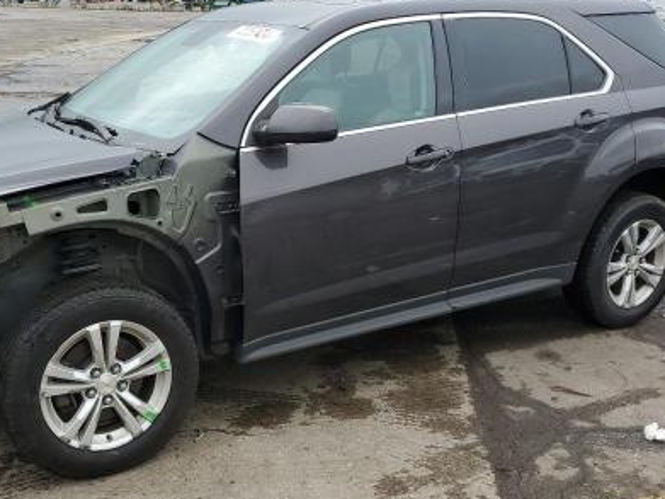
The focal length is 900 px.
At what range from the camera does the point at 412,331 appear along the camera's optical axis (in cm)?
519

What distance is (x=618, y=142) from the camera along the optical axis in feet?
15.9

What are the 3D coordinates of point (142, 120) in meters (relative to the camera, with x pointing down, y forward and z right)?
(-0.58, 4.03, -0.86)

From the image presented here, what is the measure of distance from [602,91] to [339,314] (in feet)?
6.33

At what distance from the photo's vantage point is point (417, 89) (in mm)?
4229

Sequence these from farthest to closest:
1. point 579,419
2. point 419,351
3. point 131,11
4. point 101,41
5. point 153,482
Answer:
point 131,11 > point 101,41 > point 419,351 > point 579,419 > point 153,482

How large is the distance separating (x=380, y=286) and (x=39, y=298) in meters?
1.55

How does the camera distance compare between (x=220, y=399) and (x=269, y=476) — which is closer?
(x=269, y=476)

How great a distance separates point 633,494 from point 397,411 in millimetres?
1095

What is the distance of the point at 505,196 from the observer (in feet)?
14.7

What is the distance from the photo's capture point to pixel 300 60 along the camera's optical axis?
3.92 m

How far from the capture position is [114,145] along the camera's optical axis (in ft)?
12.2

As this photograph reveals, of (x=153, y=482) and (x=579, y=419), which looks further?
(x=579, y=419)

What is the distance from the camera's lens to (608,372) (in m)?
4.70

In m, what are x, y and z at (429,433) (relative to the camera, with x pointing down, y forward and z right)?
(0.81, 3.98, 0.42)

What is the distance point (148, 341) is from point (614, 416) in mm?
2167

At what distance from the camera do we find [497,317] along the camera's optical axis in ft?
17.9

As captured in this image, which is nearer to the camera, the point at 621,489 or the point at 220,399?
the point at 621,489

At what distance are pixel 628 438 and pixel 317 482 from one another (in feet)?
4.66

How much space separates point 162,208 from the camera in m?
3.53

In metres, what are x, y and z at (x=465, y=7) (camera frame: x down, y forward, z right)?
(-1.18, 4.48, 0.65)

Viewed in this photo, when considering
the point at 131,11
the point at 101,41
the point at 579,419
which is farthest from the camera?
the point at 131,11

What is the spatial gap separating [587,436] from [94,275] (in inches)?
87.6
